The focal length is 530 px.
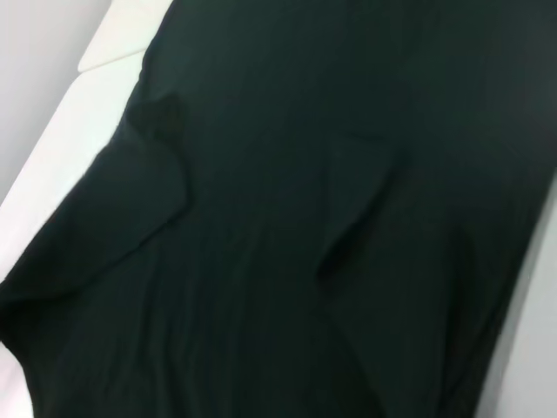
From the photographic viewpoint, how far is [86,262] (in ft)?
1.50

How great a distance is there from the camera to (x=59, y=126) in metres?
0.71

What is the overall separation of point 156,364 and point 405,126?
0.21 m

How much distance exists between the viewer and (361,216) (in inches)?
11.20

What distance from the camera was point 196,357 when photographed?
320 mm

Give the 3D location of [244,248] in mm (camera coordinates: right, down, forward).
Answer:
(-25, 25, 338)

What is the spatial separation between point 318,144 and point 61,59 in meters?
0.62

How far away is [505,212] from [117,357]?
27.2cm

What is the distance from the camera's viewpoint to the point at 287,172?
1.136 feet

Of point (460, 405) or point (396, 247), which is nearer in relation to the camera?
point (460, 405)

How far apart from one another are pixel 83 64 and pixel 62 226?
14.44 inches

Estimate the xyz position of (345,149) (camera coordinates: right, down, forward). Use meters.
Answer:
(0.038, -0.037, 0.320)

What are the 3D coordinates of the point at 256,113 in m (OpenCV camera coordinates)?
(-0.021, -0.074, 0.405)

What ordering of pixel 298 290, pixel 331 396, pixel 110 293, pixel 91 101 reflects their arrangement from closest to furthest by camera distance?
pixel 331 396
pixel 298 290
pixel 110 293
pixel 91 101

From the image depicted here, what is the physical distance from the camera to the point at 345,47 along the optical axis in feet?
1.21

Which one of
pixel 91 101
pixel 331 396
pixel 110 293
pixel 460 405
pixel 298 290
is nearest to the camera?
pixel 460 405

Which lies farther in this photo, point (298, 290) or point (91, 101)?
point (91, 101)

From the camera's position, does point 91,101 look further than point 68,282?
Yes

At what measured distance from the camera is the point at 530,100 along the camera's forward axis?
0.25 meters

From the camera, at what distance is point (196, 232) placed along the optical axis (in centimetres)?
38.0

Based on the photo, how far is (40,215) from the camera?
1.954 ft

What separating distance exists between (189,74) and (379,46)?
230 millimetres

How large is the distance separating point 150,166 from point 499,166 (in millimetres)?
307
